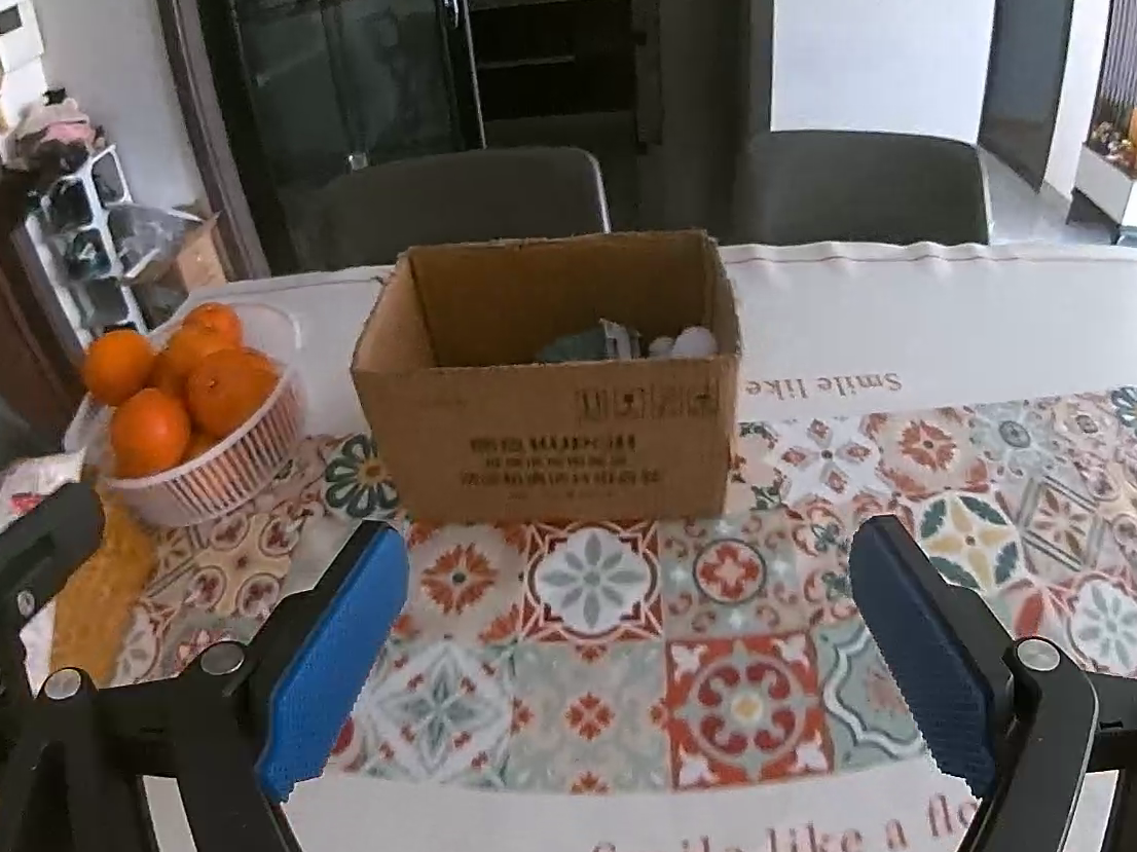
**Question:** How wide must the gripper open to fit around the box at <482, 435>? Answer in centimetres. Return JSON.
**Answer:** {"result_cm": 22.4}

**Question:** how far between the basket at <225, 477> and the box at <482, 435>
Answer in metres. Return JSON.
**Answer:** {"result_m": 0.243}

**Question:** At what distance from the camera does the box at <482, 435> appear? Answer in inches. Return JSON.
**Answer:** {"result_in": 15.0}

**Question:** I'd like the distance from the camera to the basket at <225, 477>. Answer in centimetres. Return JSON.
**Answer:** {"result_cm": 42.8}

